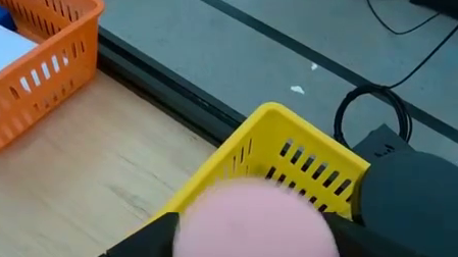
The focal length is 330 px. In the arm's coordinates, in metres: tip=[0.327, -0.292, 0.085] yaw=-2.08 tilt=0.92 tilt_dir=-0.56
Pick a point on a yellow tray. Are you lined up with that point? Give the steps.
Yellow tray: at (277, 148)
Going straight down, the gripper lands at: (250, 224)
Error right in the image ≈ 0.024 m
Error up in the image ≈ 0.060 m
Image right, in the arm's axes = (cos(yaw), sin(yaw)) = (cos(-2.08), sin(-2.08)) = (-0.487, -0.873)
Image up, in the arm's axes = (-sin(yaw), cos(yaw)) = (0.873, -0.487)
Move = error right × image right + error up × image up = 0.024 × (-0.487, -0.873) + 0.060 × (0.873, -0.487) = (0.041, -0.050) m
Goal = tip + move = (0.327, -0.292) + (0.041, -0.050) = (0.368, -0.342) m
Length of the move = √(0.041² + (-0.050)²) = 0.065 m
Lined up (within 0.02 m)? 0.065 ≥ 0.02, so no
